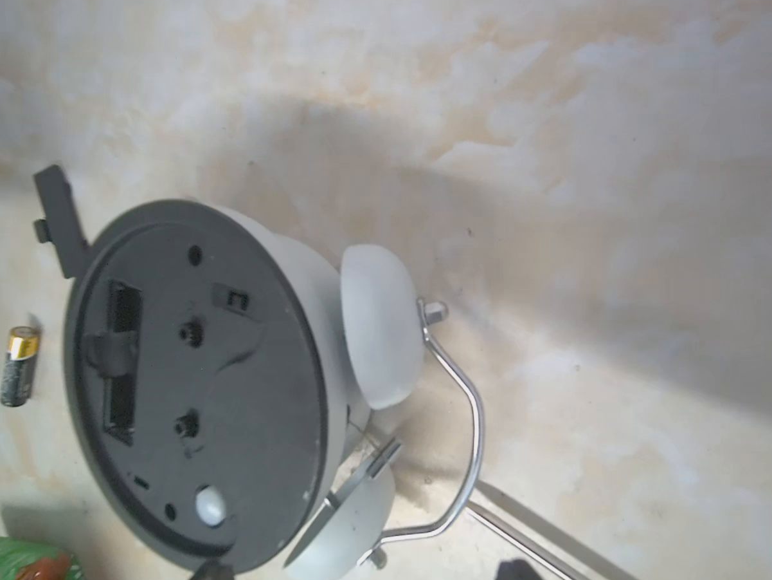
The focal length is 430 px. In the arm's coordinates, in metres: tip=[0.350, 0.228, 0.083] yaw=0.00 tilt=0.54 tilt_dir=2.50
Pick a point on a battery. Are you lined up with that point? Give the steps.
Battery: at (25, 338)
Spot straight below the gripper: (464, 436)
Gap right in the image ≈ -0.267 m
Gap up in the image ≈ 0.010 m
Image right, in the arm's axes = (cos(yaw), sin(yaw)) = (cos(0.00), sin(0.00)) = (1.000, 0.000)
Image up, in the arm's axes = (-sin(yaw), cos(yaw)) = (0.000, 1.000)
Move = gap right * image right + gap up * image up = -0.267 * (1.000, 0.000) + 0.010 * (0.000, 1.000) = (-0.267, 0.010) m
Target = tip + move = (0.350, 0.228) + (-0.267, 0.010) = (0.083, 0.238) m
Distance to move = sqrt((-0.267)^2 + 0.010^2) = 0.267 m
Lined up (within 0.02 m)? 0.267 >= 0.02, so no
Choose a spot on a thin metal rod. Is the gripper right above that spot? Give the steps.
Thin metal rod: at (483, 515)
Spot straight below the gripper: (464, 436)
Gap right in the image ≈ 0.008 m
Gap up in the image ≈ -0.026 m
Image right, in the arm's axes = (cos(yaw), sin(yaw)) = (cos(0.00), sin(0.00)) = (1.000, 0.000)
Image up, in the arm's axes = (-sin(yaw), cos(yaw)) = (0.000, 1.000)
Move = gap right * image right + gap up * image up = 0.008 * (1.000, 0.000) + (-0.026) * (0.000, 1.000) = (0.008, -0.026) m
Target = tip + move = (0.350, 0.228) + (0.008, -0.026) = (0.358, 0.202) m
Distance to move = sqrt(0.008^2 + (-0.026)^2) = 0.027 m
Lined up (within 0.02 m)? 0.027 >= 0.02, so no
